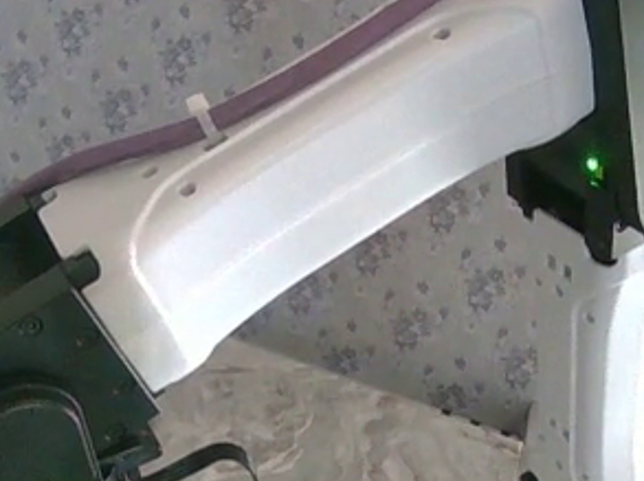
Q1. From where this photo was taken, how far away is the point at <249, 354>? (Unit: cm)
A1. Approx. 81.7 centimeters.

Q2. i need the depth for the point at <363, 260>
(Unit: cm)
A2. Approx. 86.1 centimeters.

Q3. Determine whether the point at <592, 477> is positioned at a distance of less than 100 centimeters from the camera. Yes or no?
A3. Yes.

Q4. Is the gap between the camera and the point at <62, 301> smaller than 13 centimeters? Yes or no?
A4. No.

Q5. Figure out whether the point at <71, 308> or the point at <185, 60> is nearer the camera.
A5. The point at <71, 308>.

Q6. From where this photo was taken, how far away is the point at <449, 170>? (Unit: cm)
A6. Approx. 29.8 centimeters.

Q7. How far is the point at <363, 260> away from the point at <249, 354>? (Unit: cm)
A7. Approx. 14.8 centimeters.

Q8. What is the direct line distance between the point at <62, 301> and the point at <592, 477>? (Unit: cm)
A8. Approx. 31.4 centimeters.

